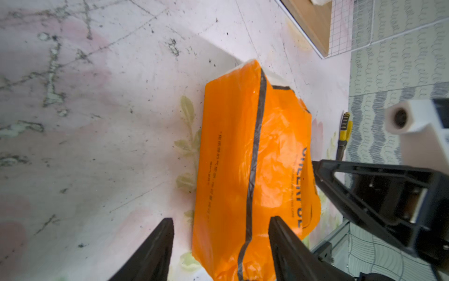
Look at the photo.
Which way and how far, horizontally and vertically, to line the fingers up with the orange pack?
2.3 cm to the right and 1.4 cm up
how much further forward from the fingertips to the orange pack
2.0 cm
